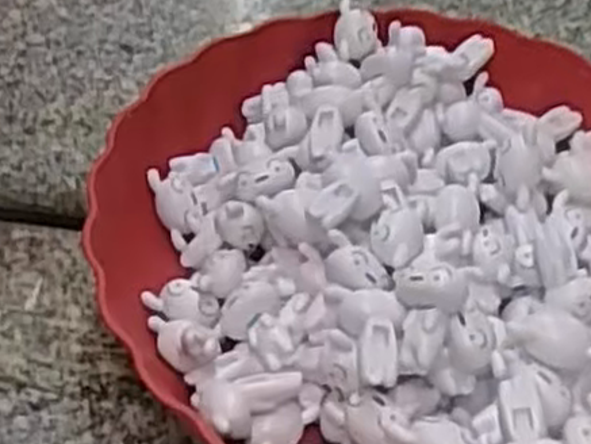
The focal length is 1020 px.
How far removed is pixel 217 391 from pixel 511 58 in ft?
0.690

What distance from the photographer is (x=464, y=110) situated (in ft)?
1.463

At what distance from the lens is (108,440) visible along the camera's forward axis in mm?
364

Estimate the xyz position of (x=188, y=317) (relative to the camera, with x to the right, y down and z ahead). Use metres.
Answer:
(-0.041, 0.036, 0.385)

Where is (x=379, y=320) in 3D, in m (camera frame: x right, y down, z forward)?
(0.027, 0.032, 0.349)

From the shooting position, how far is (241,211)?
15.35 inches

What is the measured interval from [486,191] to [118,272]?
15.3 cm

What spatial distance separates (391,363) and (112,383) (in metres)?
0.108

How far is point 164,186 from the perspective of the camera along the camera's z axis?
41.8 cm

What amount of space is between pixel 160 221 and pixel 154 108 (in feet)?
0.158

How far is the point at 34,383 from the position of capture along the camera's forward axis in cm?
37.8

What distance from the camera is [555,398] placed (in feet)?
1.125

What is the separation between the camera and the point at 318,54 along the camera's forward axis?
0.457 m

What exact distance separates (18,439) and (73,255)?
9.2 cm

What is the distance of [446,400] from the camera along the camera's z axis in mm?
362

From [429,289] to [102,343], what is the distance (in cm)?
13.0

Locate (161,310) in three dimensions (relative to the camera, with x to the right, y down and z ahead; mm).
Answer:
(-51, 34, 386)

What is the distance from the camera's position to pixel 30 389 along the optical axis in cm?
37.5
